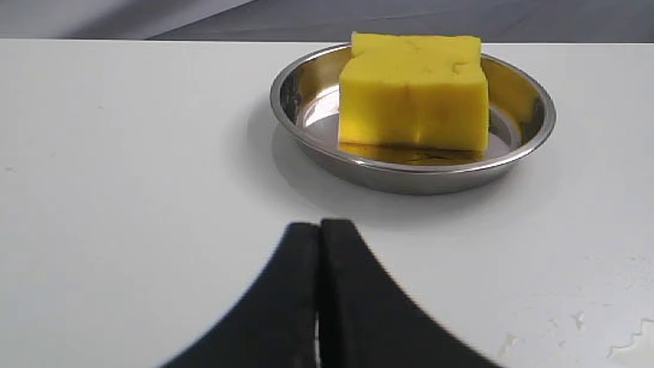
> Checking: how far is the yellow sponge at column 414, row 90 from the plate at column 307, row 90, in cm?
11.8
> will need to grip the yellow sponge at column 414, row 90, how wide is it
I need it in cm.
11.2
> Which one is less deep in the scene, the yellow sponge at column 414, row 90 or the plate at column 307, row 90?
yellow sponge
